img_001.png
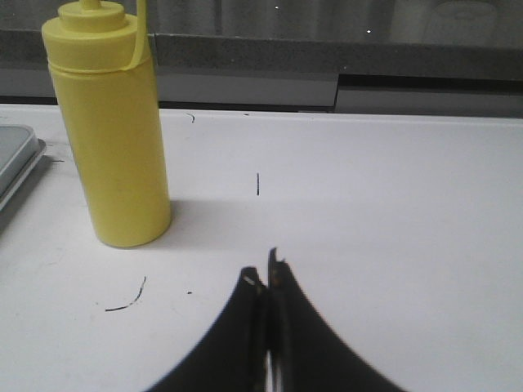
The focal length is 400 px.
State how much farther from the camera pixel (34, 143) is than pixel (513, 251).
Around 2.0 inches
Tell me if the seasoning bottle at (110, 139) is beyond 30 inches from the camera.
No
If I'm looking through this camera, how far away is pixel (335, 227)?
Around 13.7 inches
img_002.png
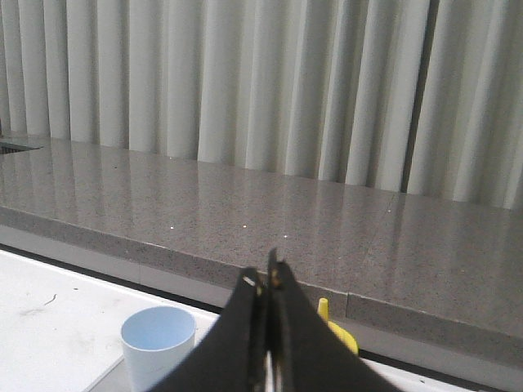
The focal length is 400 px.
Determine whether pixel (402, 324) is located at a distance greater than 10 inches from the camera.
Yes
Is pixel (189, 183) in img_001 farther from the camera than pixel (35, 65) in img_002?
No
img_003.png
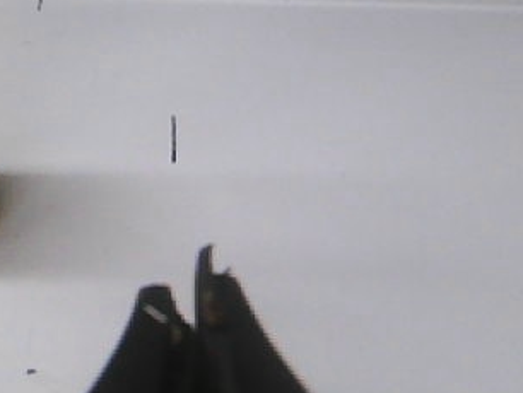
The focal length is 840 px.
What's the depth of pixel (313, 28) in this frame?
Around 19.5 inches
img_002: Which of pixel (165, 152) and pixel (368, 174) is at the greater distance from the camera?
Pixel (165, 152)
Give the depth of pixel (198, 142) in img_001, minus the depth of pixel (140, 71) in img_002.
-35.4 inches
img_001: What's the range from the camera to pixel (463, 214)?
Around 14.5 inches
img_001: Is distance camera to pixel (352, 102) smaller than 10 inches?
No
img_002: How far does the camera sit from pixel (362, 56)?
Around 42.0 inches
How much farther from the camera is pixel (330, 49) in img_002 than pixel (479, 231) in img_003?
29.1 inches
